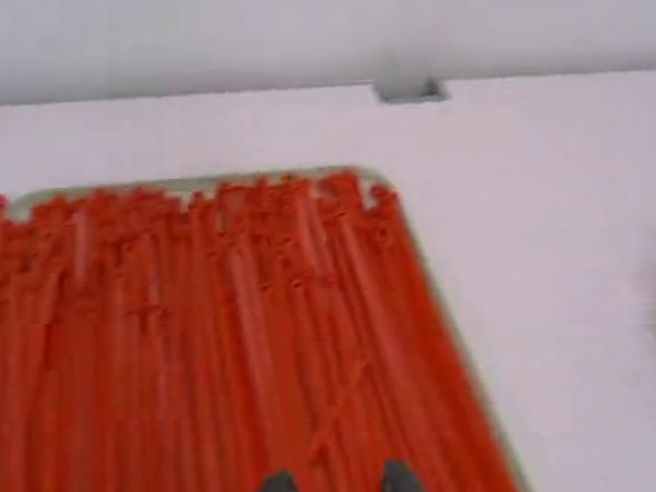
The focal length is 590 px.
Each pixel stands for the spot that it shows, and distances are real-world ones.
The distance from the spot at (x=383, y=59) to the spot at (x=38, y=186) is three hundred fourteen millimetres.
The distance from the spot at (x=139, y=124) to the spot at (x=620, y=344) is three hundred seventy-eight millimetres.
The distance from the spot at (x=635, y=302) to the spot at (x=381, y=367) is one hundred ninety-one millimetres.
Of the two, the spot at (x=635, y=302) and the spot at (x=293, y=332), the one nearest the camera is the spot at (x=293, y=332).
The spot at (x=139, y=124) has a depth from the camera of four hundred sixty-four millimetres.
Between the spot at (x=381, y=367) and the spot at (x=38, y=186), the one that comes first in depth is the spot at (x=381, y=367).
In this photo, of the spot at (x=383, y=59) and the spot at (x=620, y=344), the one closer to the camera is the spot at (x=620, y=344).
